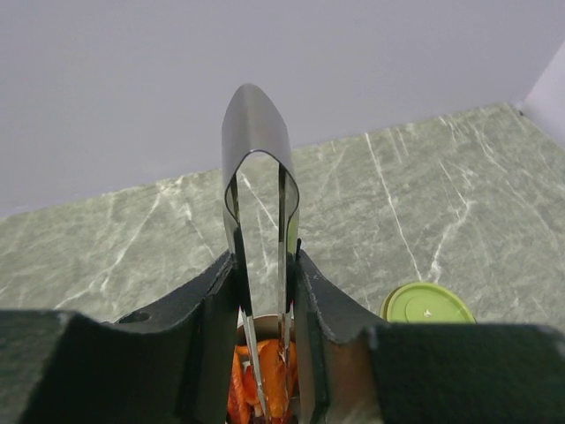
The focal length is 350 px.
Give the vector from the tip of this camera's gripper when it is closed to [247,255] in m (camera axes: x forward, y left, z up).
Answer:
(0.309, 0.039, -0.037)

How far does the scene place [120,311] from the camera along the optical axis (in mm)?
407

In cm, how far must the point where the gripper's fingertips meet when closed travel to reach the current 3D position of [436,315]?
33.5

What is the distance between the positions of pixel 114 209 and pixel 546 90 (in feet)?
2.67

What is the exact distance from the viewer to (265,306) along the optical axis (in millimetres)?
418

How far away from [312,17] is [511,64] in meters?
0.43

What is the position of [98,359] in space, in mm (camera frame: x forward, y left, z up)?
(39, 21, -17)

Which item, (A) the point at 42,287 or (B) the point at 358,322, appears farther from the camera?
(A) the point at 42,287

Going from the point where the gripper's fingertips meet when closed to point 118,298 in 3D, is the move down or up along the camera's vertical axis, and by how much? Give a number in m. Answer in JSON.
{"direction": "down", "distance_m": 0.084}

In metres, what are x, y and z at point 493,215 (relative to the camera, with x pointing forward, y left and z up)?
(0.518, -0.320, -0.001)

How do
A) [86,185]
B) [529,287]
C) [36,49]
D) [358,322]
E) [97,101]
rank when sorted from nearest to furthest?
[358,322] → [36,49] → [97,101] → [529,287] → [86,185]

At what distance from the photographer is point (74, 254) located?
0.45 m

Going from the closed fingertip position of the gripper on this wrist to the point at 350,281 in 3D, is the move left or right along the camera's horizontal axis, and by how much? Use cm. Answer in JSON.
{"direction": "right", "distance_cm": 9.5}

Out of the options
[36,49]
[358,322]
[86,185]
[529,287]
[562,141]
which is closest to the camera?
[358,322]

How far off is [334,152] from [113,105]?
13.32 inches

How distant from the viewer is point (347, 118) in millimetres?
580

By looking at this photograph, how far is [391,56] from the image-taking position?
1.687ft

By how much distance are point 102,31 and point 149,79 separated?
0.230ft

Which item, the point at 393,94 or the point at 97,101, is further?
the point at 393,94

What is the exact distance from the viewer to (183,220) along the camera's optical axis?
48.8 cm

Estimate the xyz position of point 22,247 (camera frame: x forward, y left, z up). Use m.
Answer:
(0.451, 0.342, -0.044)

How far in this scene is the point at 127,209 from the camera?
49.5 centimetres

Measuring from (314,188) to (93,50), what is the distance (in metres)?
0.33

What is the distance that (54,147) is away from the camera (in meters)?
0.44

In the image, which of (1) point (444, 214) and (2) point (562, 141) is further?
(2) point (562, 141)

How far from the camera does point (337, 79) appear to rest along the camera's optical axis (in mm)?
513

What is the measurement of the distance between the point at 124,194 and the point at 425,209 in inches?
17.74
